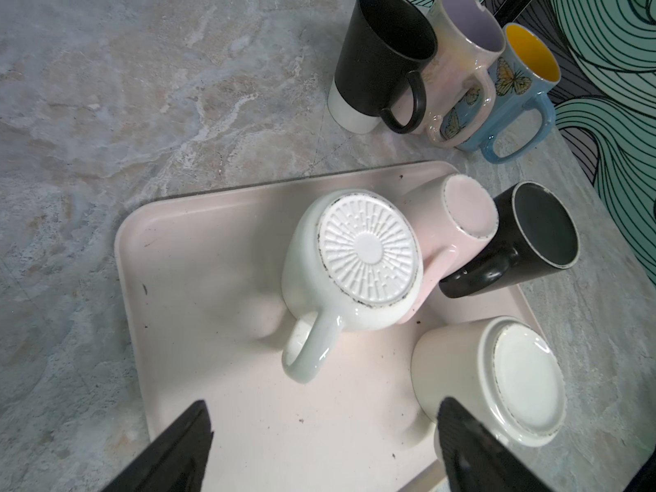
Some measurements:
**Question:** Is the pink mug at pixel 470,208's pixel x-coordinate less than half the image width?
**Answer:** No.

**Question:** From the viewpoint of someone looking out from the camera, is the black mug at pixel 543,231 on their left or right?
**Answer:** Right.

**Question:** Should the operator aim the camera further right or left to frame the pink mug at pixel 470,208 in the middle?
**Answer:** Right.

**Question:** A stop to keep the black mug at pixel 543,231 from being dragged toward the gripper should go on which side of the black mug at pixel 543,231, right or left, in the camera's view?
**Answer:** Left.

